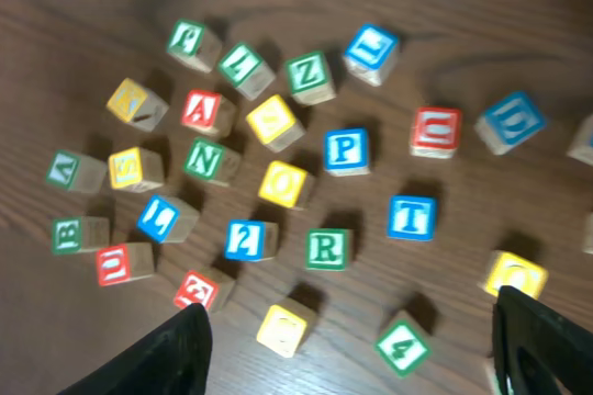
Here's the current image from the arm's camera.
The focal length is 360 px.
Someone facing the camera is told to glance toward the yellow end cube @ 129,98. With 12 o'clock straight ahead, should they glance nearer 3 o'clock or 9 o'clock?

3 o'clock

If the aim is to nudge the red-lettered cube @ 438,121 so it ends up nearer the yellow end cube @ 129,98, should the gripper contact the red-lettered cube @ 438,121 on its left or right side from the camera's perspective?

right

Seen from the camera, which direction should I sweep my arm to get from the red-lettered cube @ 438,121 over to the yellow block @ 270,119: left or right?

left

